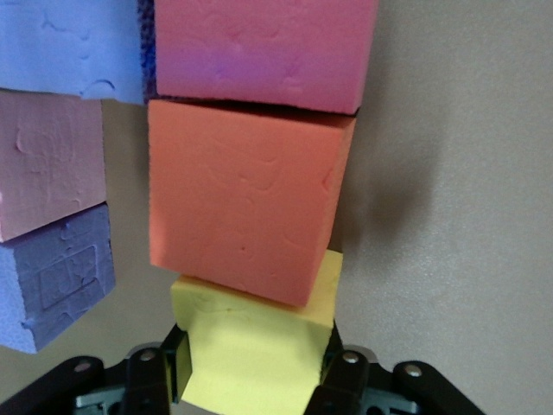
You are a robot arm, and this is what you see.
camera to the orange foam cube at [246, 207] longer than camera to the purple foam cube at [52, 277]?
nope
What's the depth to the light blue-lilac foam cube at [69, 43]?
From where the picture was taken, the light blue-lilac foam cube at [69, 43] is about 10.4 cm away.
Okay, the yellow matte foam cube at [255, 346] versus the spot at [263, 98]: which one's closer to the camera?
Between the spot at [263, 98] and the yellow matte foam cube at [255, 346], the nearer to the camera turns out to be the spot at [263, 98].
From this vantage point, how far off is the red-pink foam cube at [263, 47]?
The red-pink foam cube at [263, 47] has a depth from the camera of 8.9 cm.
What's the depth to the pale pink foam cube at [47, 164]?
The distance from the camera to the pale pink foam cube at [47, 164] is 15.0 cm.
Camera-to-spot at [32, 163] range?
The camera sees the spot at [32, 163] at a depth of 14.2 cm.
